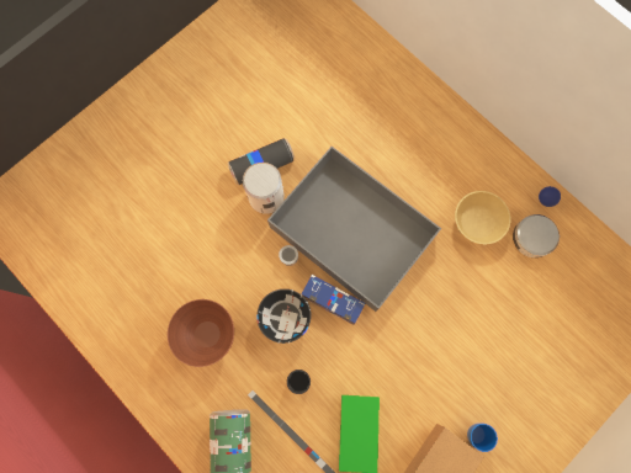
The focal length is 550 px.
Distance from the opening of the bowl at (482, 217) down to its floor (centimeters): 3.4 cm
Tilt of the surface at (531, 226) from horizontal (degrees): 1°
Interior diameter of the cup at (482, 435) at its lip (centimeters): 4.4 cm
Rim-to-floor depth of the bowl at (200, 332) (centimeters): 6.1 cm
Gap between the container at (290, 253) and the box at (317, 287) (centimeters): 4.3 cm
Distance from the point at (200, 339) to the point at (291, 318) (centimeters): 18.4 cm
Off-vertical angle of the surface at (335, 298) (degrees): 90°
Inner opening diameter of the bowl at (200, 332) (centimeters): 12.2 cm
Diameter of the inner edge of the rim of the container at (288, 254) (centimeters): 2.9 cm
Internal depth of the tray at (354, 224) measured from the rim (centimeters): 5.6 cm
